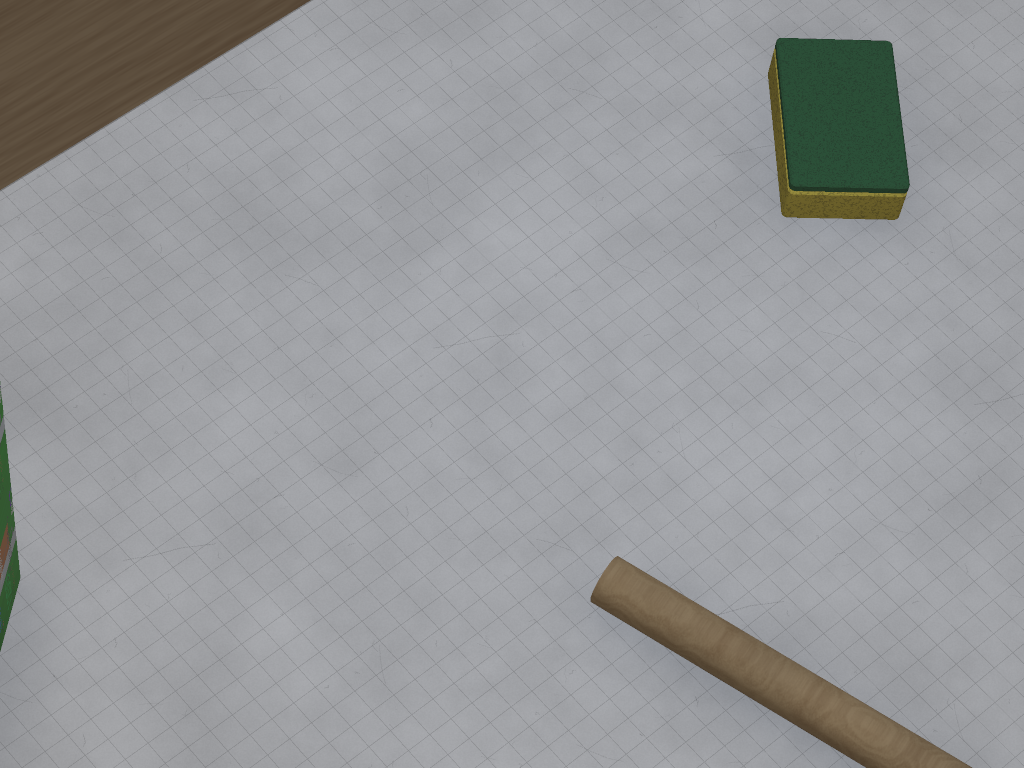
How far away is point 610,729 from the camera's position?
4.600ft

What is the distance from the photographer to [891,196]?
5.075ft

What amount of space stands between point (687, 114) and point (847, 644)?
31.3 centimetres

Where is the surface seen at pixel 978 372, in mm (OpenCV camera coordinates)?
(233, -6, 1523)

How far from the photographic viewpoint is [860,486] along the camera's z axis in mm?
1482

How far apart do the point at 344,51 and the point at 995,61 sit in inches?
13.67

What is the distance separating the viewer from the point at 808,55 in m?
1.580

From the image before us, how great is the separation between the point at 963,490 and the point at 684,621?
0.171 meters

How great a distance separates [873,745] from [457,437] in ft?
0.829

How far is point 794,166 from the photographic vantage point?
1542 mm

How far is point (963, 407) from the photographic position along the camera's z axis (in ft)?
4.958

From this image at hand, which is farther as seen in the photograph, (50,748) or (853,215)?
(853,215)

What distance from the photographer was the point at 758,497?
1.474m

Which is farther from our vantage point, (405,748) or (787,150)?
(787,150)

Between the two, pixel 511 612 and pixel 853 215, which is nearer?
pixel 511 612

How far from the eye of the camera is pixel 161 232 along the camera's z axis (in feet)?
4.998

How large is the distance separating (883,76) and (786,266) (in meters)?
0.117

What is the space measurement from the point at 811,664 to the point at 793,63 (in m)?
0.331

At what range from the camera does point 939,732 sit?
4.646ft

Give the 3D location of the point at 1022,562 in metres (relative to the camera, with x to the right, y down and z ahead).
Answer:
(0.246, 0.086, 1.468)

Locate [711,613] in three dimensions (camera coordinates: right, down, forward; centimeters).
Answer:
(9.2, 10.6, 141.4)
